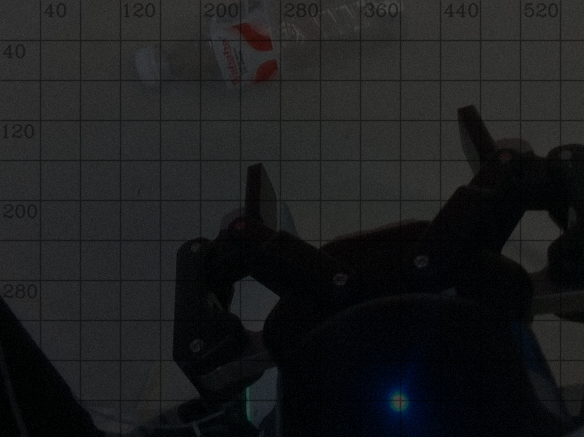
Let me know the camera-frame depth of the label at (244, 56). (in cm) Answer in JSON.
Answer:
{"answer_cm": 44.6}
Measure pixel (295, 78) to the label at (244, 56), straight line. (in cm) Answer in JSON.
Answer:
{"answer_cm": 9.0}
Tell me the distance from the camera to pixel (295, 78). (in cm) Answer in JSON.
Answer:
{"answer_cm": 52.6}
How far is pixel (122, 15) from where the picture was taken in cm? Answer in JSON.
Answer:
{"answer_cm": 48.6}
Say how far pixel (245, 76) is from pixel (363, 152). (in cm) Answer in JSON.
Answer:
{"answer_cm": 16.9}
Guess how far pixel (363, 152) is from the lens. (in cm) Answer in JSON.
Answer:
{"answer_cm": 57.7}
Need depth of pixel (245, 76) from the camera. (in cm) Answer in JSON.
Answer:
{"answer_cm": 46.0}
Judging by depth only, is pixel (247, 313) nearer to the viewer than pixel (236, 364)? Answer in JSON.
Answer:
{"answer": false}
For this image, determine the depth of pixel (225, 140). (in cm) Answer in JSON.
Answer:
{"answer_cm": 56.4}
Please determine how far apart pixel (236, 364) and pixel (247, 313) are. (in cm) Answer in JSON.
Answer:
{"answer_cm": 56.2}
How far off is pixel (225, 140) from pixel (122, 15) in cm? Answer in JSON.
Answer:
{"answer_cm": 14.7}
